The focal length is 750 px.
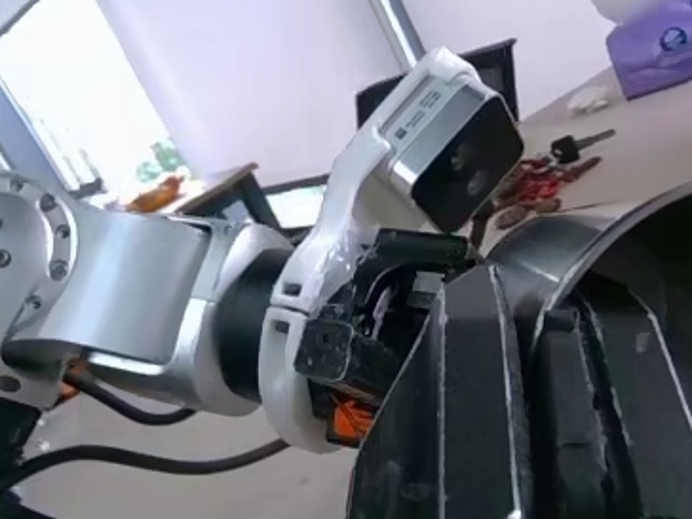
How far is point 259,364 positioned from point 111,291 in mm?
52

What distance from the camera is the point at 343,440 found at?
0.227 metres

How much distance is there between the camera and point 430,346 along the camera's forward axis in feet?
0.239

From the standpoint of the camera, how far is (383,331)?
0.677 ft

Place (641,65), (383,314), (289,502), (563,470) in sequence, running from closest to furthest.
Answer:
(563,470) → (383,314) → (289,502) → (641,65)

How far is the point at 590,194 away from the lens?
508 millimetres

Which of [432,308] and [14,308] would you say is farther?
[14,308]

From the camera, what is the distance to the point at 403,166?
21.3 cm

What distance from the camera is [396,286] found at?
20.9 cm

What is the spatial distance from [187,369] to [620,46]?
20.93 inches

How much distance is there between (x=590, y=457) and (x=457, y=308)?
20 mm

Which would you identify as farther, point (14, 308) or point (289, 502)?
point (289, 502)

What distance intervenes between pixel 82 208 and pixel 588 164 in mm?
417

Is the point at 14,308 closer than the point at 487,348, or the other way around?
the point at 487,348

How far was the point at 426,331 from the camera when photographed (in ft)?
0.249

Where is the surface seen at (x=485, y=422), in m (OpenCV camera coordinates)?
(0.012, 0.014, 0.063)

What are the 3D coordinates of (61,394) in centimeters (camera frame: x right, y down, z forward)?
(-10.1, 4.8, 28.6)

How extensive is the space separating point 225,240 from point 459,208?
0.246 ft

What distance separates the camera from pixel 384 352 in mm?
201

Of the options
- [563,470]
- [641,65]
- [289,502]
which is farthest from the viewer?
[641,65]

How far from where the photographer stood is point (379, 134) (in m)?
0.219

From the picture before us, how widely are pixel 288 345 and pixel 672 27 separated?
0.528 metres

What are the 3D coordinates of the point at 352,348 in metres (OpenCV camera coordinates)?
(0.002, 0.023, 0.196)
